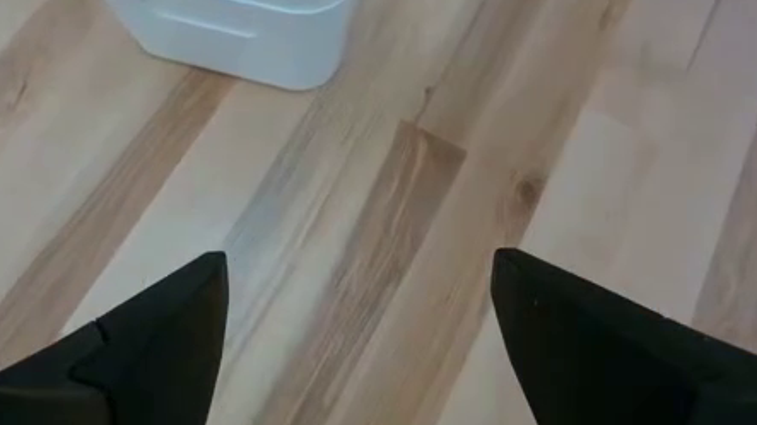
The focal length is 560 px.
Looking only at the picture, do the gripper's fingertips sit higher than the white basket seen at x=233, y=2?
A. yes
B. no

B. no

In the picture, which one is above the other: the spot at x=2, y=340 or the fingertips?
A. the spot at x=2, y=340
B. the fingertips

B. the fingertips

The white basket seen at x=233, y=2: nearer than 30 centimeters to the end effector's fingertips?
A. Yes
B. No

A. Yes

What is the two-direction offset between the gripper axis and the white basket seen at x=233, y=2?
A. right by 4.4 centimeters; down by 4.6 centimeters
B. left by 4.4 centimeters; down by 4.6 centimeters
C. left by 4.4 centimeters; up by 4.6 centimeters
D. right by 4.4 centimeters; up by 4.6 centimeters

C. left by 4.4 centimeters; up by 4.6 centimeters

